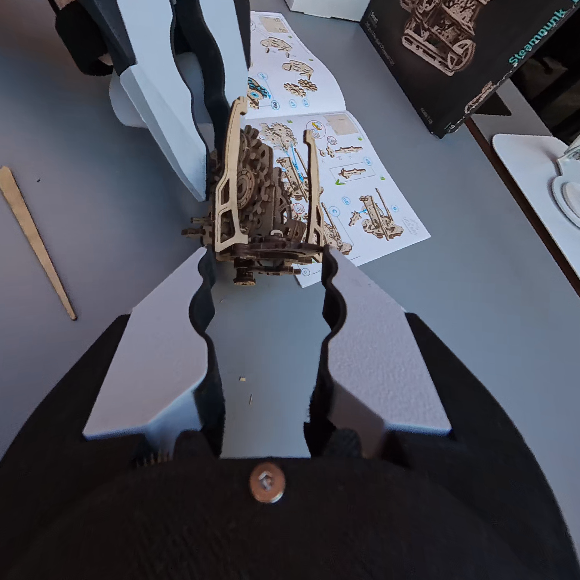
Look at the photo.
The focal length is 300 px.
Q1. How far from the camera would you say pixel (227,267) is (cm)? Round it.
A1. 19 cm

Q2. Let me know the depth of pixel (343,145). Report lengths in cm. Round it.
A2. 28 cm

Q3. Is pixel (405,101) set back farther from the camera than pixel (55,280)?
A3. yes

